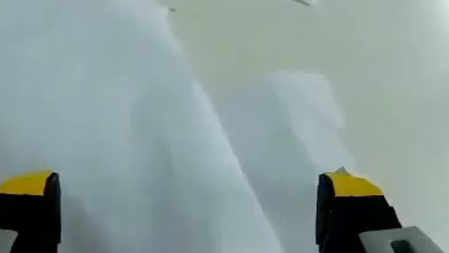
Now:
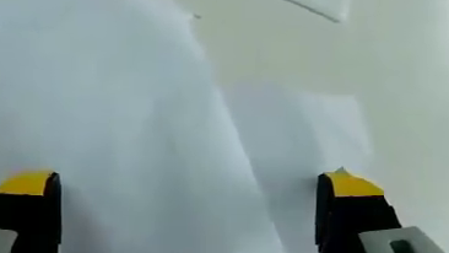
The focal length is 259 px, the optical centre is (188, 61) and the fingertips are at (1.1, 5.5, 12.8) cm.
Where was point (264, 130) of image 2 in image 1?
[246, 122]
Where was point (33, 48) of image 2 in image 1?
[24, 55]
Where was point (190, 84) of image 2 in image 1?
[172, 78]
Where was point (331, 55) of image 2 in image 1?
[304, 39]
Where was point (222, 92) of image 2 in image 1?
[204, 87]
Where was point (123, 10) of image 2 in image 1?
[104, 13]
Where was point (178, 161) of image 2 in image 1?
[168, 158]
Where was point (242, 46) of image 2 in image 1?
[218, 36]
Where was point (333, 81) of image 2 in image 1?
[307, 65]
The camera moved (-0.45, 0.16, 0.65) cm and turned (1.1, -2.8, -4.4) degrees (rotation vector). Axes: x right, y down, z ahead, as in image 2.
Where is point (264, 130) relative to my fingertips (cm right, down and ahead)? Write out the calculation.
Match in image 1: (246, 122)
Lens distortion: small
Corrected for the turn = (246, 122) rotated by (-1.1, 2.8, 4.4) degrees = (255, 133)
Disparity in x = 255 − 264 = -9 px, too small to triangulate
Depth by eye ≈ 14.2 cm
Right of the camera ≈ 4.4 cm
Down from the camera ≈ 4.0 cm
Offset = (right, down, depth) − fingertips = (4.4, 4.0, 14.2) − (1.1, 5.5, 12.8) = (3.3, -1.5, 1.4) cm
If I closed now, would that point be between the fingertips? maybe
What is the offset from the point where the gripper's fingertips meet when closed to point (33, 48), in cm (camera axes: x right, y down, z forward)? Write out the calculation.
Match in image 1: (24, 55)
Lens distortion: too large to triangulate
Depth by eye ≈ 19.8 cm
Right of the camera ≈ -13.6 cm
Down from the camera ≈ -1.1 cm
Offset = (right, down, depth) − fingertips = (-13.6, -1.1, 19.8) − (1.1, 5.5, 12.8) = (-14.7, -6.6, 7.0) cm
If I closed now, would that point be between the fingertips? no
